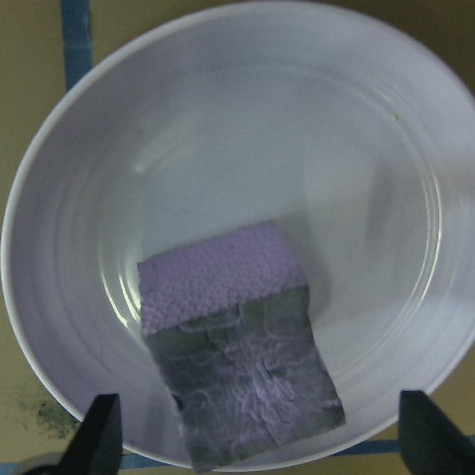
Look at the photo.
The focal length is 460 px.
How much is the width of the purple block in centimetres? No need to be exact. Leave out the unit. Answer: 5
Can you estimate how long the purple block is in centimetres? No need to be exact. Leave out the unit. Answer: 8
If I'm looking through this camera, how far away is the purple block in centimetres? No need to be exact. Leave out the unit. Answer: 15
